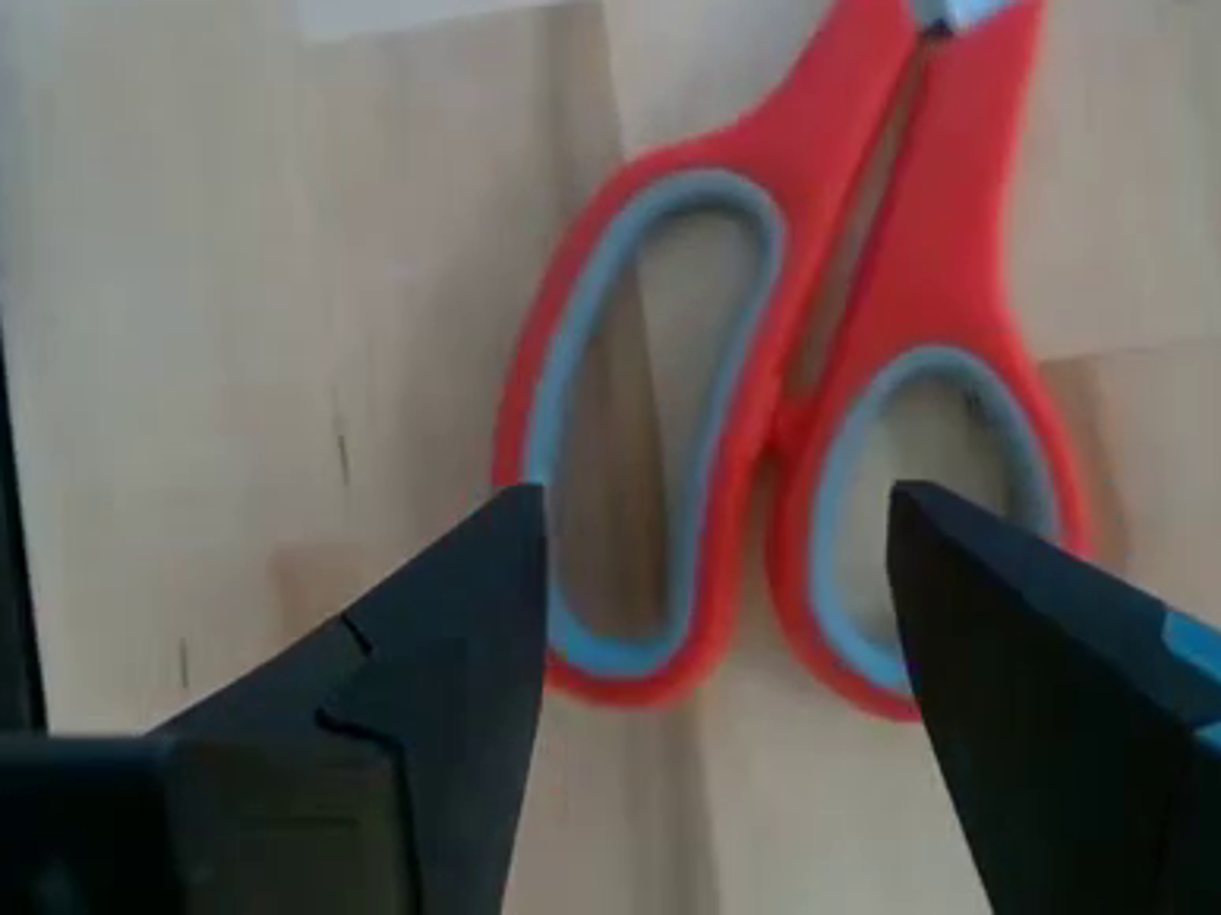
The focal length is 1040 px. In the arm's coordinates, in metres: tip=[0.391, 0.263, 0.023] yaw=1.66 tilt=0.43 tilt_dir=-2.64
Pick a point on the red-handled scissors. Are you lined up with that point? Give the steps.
Red-handled scissors: pixel (793, 462)
Going straight down, the gripper lands at: (749, 507)
Gap right in the picture ≈ 0.006 m
Gap up in the picture ≈ 0.006 m
Picture right, in the arm's axes = (cos(yaw), sin(yaw)) = (cos(1.66), sin(1.66)) = (-0.089, 0.996)
Picture up, in the arm's axes = (-sin(yaw), cos(yaw)) = (-0.996, -0.089)
Move = gap right · picture right + gap up · picture up = 0.006 · (-0.089, 0.996) + 0.006 · (-0.996, -0.089) = (-0.007, 0.005) m
Target = tip + move = (0.391, 0.263) + (-0.007, 0.005) = (0.384, 0.268) m
Length of the move = √((-0.007)² + 0.005²) = 0.009 m
Lined up (within 0.02 m)? 0.009 < 0.02, so yes
